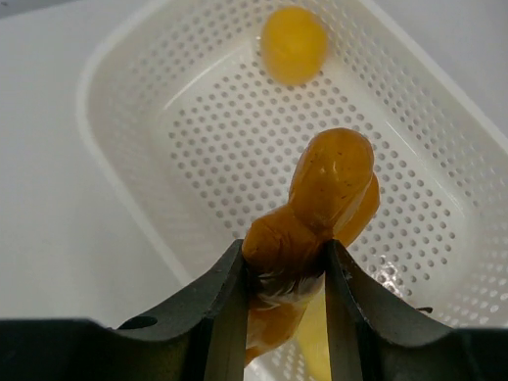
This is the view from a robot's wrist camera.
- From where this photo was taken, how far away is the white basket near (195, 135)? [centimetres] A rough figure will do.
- I'd estimate 36 centimetres.
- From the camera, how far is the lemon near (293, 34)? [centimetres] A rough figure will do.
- Somewhere near 32 centimetres.
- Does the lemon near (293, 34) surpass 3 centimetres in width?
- yep
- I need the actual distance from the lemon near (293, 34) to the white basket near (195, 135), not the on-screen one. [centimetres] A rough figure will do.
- They're about 13 centimetres apart.
